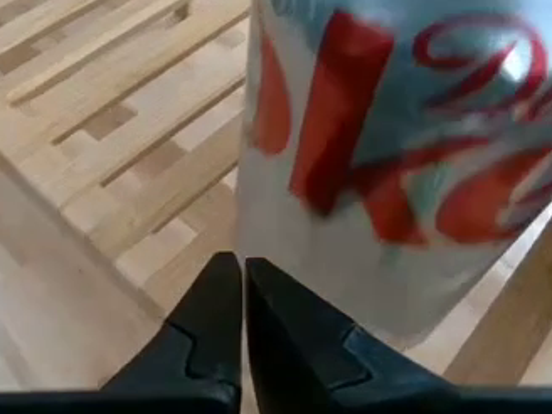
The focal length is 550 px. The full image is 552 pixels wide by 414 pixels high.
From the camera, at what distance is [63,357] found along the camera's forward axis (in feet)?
1.015

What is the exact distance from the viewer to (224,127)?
8.09 inches

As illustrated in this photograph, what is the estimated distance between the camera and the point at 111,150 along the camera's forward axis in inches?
7.54

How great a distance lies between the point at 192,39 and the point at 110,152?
0.227 ft

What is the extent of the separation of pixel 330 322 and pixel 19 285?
0.306 meters

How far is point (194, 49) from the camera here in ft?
0.743

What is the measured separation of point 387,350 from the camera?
0.233ft

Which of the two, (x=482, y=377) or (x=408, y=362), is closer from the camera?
(x=408, y=362)

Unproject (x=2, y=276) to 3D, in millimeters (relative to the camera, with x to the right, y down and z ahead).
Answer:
(-175, 45, 331)

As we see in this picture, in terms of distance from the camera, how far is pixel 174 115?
0.672 feet

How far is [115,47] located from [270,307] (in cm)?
17.5

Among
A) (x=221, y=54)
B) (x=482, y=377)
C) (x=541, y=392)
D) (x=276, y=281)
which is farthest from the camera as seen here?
(x=221, y=54)

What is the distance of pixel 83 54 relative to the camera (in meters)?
0.215

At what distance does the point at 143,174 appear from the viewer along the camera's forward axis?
0.195 metres

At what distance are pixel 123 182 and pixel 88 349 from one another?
0.543ft

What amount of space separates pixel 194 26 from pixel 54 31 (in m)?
0.061

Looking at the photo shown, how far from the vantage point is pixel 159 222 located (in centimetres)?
17.8

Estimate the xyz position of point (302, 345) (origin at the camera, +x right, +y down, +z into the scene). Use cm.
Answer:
(0.3, 1.7, 7.1)

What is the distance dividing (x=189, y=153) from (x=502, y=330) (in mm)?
114

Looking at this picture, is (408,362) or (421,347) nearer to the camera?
(408,362)

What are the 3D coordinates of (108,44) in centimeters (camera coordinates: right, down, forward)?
(-7.1, -6.9, 22.0)

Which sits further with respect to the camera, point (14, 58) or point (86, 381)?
point (86, 381)

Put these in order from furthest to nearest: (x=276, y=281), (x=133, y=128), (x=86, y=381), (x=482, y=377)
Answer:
(x=86, y=381) > (x=133, y=128) > (x=482, y=377) > (x=276, y=281)
